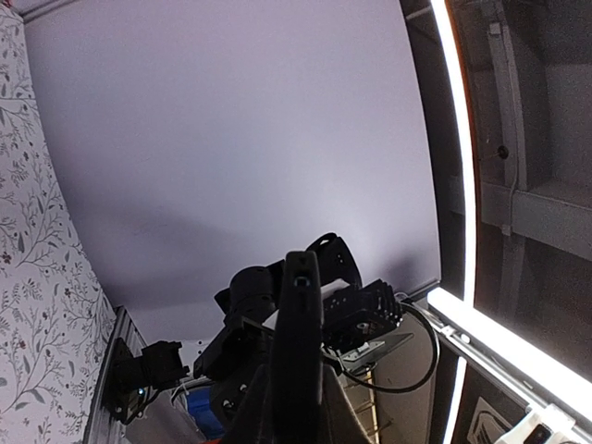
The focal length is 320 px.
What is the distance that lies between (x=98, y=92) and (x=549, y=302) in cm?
343.8

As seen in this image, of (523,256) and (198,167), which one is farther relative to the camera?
(523,256)

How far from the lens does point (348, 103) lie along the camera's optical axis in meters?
0.730

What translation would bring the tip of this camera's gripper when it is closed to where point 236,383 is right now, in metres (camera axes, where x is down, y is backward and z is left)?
(0.061, -0.099, 0.039)

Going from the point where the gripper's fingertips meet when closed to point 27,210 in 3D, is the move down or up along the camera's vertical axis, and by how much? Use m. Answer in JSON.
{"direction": "up", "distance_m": 0.064}

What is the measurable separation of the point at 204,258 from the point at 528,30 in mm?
2664

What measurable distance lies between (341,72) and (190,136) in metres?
0.388

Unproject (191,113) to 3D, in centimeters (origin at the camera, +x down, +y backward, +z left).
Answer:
(-22.2, -62.4, 21.5)

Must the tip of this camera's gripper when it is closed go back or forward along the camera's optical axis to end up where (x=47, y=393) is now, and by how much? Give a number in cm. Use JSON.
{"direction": "forward", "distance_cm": 18.4}

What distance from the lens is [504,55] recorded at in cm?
171.5

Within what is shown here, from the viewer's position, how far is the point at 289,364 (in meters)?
0.072

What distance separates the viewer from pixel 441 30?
1681mm

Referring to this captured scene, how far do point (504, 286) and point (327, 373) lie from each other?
3056 millimetres

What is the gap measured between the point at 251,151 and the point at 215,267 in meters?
0.283

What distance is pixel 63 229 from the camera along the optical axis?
0.496 meters

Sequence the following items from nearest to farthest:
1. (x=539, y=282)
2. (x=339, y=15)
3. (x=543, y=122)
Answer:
(x=339, y=15), (x=543, y=122), (x=539, y=282)

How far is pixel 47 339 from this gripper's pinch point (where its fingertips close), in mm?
441

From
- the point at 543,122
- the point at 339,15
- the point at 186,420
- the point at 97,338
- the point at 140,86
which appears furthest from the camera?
the point at 543,122

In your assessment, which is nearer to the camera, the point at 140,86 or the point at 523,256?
the point at 140,86

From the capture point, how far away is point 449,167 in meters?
2.577

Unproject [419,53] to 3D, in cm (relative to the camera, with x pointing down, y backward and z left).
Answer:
(-142.8, -233.6, -109.7)

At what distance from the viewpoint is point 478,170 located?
1.942m

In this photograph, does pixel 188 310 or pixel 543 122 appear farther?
pixel 543 122

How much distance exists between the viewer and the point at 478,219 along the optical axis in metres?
2.063

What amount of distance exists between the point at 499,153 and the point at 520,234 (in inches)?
26.45

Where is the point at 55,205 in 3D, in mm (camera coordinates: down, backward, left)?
(-23, -485, 454)

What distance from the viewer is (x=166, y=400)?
0.693 meters
